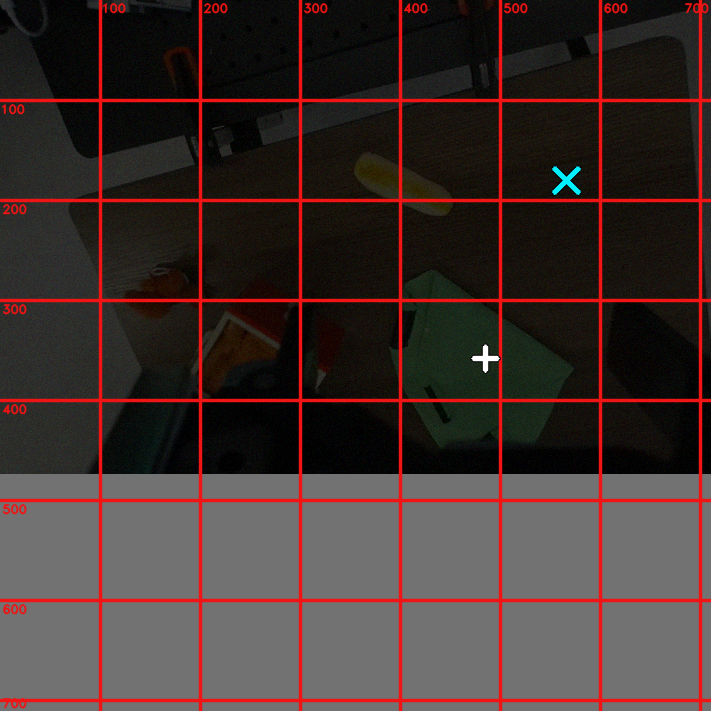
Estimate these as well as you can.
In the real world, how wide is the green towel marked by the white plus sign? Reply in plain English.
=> The breadth of the green towel marked by the white plus sign is about 19.0 cm.
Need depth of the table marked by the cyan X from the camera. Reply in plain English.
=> The table marked by the cyan X lies at roughly 50.3 cm from the camera.
